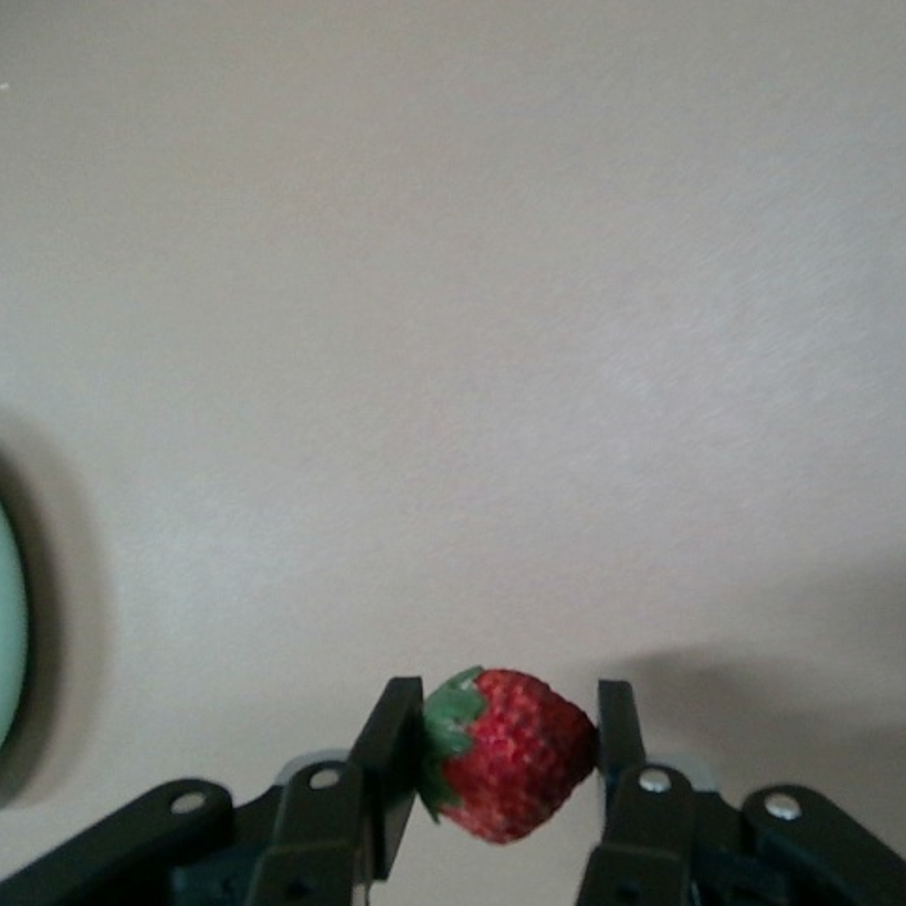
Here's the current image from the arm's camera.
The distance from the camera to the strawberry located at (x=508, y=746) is 0.14 m.
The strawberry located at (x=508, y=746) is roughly 0.03 m across.
